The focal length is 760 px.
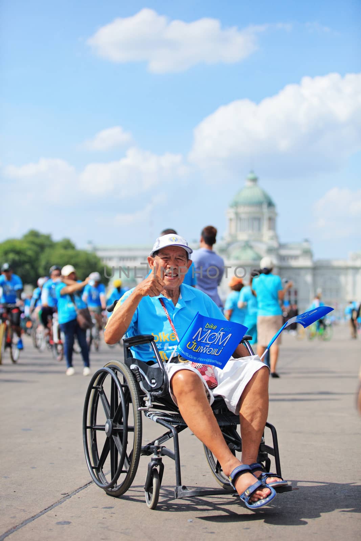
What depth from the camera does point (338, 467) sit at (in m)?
4.80

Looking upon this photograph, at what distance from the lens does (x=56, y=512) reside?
3.75m

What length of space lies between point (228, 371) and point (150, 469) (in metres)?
0.63

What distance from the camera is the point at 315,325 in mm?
31188

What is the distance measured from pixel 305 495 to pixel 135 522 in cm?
101

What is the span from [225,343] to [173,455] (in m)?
0.64

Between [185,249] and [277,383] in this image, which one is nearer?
[185,249]

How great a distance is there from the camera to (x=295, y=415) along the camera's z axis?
727 cm

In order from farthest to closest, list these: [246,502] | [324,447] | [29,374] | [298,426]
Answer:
[29,374] > [298,426] > [324,447] > [246,502]

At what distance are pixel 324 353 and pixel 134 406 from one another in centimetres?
1667

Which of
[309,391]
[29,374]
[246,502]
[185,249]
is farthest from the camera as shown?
[29,374]

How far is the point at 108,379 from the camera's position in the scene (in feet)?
33.2

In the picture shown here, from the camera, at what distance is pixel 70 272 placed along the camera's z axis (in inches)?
473

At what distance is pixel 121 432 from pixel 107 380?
600 cm

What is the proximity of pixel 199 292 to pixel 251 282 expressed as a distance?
21.1ft

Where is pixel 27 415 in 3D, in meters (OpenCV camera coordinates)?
(-1.47, 1.39, 7.30)

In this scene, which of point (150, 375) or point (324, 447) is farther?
point (324, 447)

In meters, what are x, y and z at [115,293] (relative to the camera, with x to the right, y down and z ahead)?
(-1.47, 0.54, 17.31)

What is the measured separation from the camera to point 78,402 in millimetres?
8219

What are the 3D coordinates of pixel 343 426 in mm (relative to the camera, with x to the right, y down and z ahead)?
(1414, 1348, 6570)

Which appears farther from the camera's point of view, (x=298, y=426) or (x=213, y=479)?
(x=298, y=426)

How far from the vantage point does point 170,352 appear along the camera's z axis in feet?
13.5

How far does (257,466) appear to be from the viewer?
363cm
